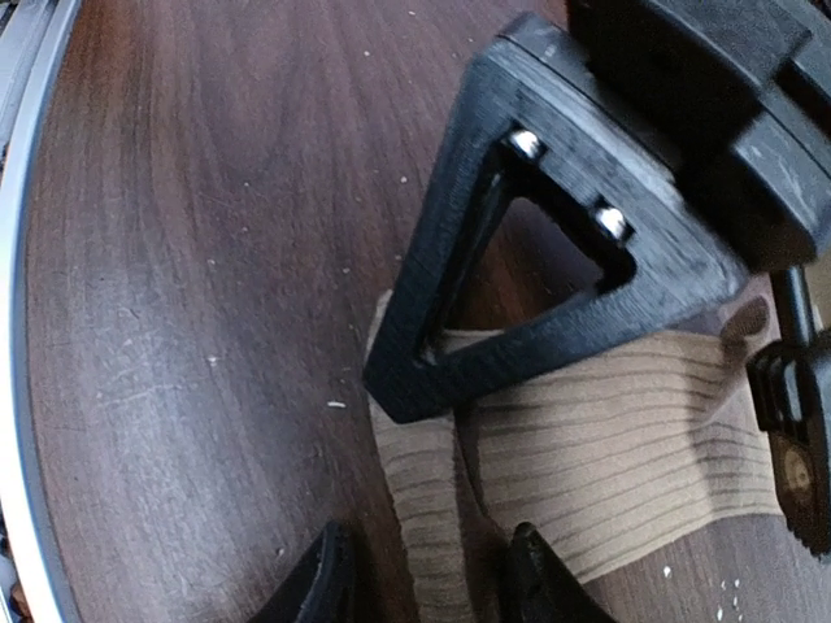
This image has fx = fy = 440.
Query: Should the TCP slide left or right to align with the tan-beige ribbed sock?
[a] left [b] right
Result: [b] right
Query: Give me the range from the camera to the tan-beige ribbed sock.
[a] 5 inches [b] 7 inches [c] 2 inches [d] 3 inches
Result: [a] 5 inches
